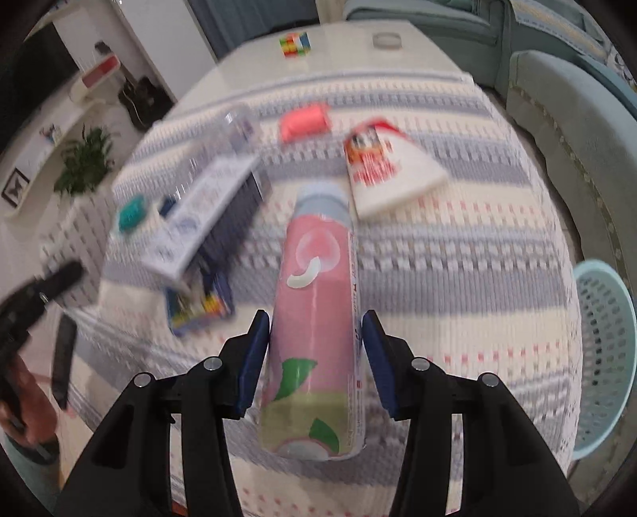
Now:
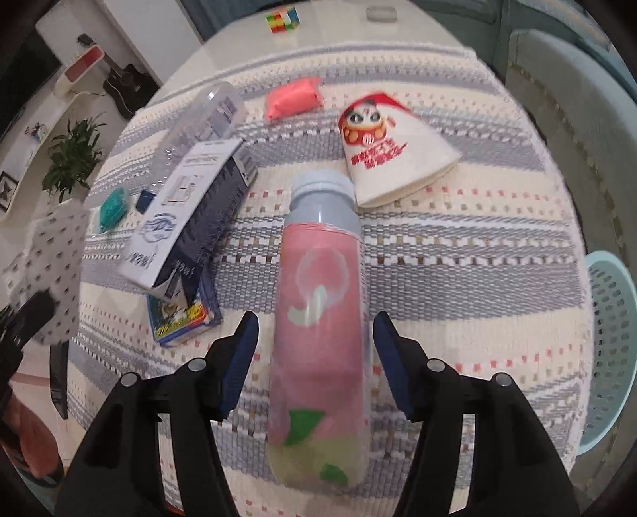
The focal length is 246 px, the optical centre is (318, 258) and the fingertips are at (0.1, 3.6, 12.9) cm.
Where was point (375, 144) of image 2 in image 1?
[374, 163]
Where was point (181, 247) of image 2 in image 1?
[203, 245]
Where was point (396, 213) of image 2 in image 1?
[391, 223]
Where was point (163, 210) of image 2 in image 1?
[187, 214]
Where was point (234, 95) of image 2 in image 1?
[250, 116]
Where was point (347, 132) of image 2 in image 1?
[350, 153]
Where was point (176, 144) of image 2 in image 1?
[197, 157]
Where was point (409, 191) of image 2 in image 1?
[403, 204]
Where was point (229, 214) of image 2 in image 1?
[246, 222]
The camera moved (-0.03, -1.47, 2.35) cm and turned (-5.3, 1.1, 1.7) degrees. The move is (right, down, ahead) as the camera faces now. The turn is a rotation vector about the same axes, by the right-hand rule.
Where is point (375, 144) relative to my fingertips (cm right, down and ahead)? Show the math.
Match in image 1: (374, 163)
Lens distortion: too large to triangulate
Depth by eye ≈ 14.3 cm
Right of the camera ≈ 3.7 cm
Down from the camera ≈ -7.3 cm
From the fingertips = (right, down, depth) - fingertips = (3.7, -7.3, 14.3) - (0.1, 3.6, 12.9) = (3.6, -10.9, 1.4) cm
Would closing now pinch that exact spot? no
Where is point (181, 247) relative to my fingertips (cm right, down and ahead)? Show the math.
Match in image 1: (203, 245)
Lens distortion: large, but it mostly cancels out here
Corrected for the turn = (203, 245) rotated by (5.3, -1.1, -1.7) degrees = (195, 225)
Disparity in y = 225 - 247 = -22 px
Pixels from centre = 225 - 258 = -33 px
Depth = (focal length · move down - pixels from centre · move ahead) / disparity = (246 · (-1.47) - (-33) · 2.35) / (-22) = (-361.62 - (-77.55)) / (-22) = -284.07 / (-22) = 12.9 cm
Right of the camera ≈ -8.1 cm
Down from the camera ≈ -0.7 cm
From the fingertips = (right, down, depth) - fingertips = (-8.1, -0.7, 12.9) - (0.1, 3.6, 12.9) = (-8.2, -4.3, 0.0) cm
Would closing now pinch that exact spot? no
